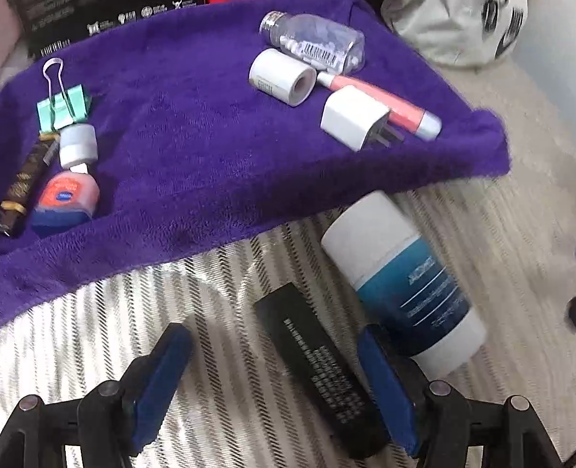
Between the white-and-teal bottle @ (406, 283) and the spot at (348, 146), how far is it? Give it in m. Roughly is fine.
0.09 meters

What is the depth value of the white-and-teal bottle @ (406, 283)? Give it in m. Roughly is fine.
0.10 meters

Which is closer: the spot at (142, 398), the spot at (348, 146)?
The spot at (142, 398)

Tell me the distance from the viewpoint to the spot at (302, 84). Give it in m. Roughly is fine.
0.17 meters

Estimate the camera's range to the spot at (297, 188). Give it in m. Roughly is fine.
0.12 meters

For this image, determine the depth of the spot at (154, 45). Give it in m. Roughly is fine.
0.20 meters

Which has the larger depth value, the spot at (323, 185) or the spot at (473, 132)?
The spot at (473, 132)

